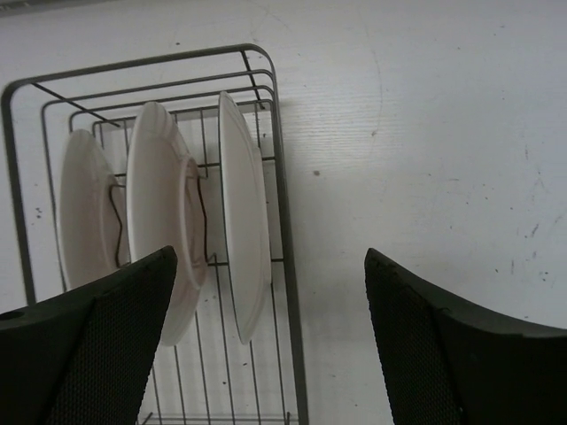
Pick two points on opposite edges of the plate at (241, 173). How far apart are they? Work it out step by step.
True span ≈ 15.2 cm
Edge pixels: (235, 105), (255, 328)
Span in pixels = √((255 - 235)² + (328 - 105)²) = 224 px
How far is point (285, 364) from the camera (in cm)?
40.5
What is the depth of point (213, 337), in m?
0.415
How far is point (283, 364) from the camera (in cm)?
40.5
